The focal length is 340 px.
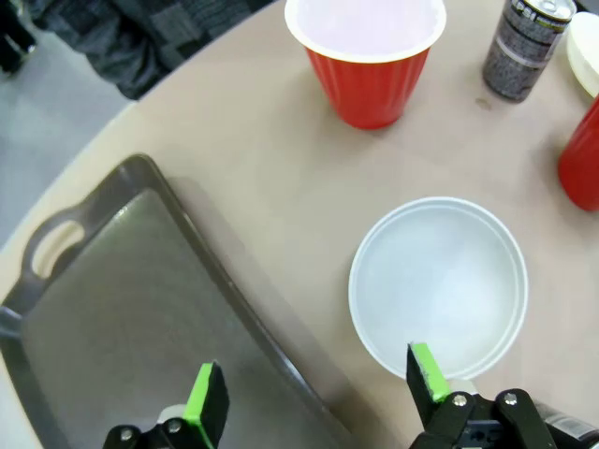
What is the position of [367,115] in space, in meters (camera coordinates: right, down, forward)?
(0.055, -0.086, 0.237)

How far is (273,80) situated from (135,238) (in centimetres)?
17.8

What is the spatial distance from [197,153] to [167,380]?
18.6cm

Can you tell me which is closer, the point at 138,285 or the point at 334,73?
the point at 334,73

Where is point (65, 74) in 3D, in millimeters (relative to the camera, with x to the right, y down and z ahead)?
(-1194, -832, 1376)

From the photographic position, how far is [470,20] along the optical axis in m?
0.278

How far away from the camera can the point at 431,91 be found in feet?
0.873

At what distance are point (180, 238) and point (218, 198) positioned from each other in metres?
0.044

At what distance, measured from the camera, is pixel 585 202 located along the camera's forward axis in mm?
224

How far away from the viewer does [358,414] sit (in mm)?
227

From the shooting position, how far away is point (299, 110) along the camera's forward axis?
26.9 cm

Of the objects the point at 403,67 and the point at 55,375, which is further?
the point at 55,375

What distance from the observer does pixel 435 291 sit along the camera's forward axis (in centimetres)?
23.8

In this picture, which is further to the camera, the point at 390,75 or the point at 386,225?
the point at 386,225

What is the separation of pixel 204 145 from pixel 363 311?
0.599 feet

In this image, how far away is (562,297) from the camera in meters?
0.229

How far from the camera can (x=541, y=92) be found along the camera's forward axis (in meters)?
0.260

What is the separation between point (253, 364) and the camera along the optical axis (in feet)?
0.782

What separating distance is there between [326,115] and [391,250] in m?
0.121

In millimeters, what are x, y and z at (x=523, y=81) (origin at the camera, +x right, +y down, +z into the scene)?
(203, -132, 229)
